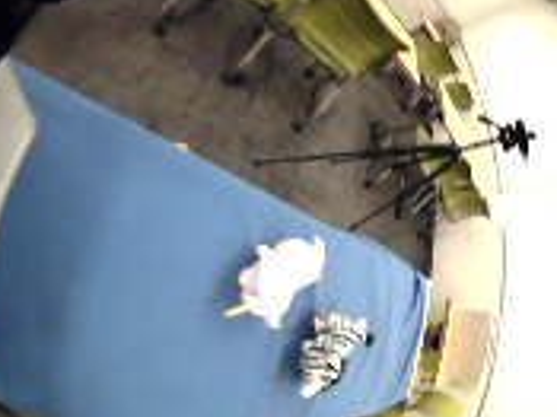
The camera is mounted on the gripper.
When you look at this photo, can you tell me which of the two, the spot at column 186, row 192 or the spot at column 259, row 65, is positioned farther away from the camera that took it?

The spot at column 259, row 65

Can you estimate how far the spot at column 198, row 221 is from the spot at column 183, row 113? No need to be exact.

94 centimeters

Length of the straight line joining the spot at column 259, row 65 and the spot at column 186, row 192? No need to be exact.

137 centimeters

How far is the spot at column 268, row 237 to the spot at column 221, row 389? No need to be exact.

27 centimeters

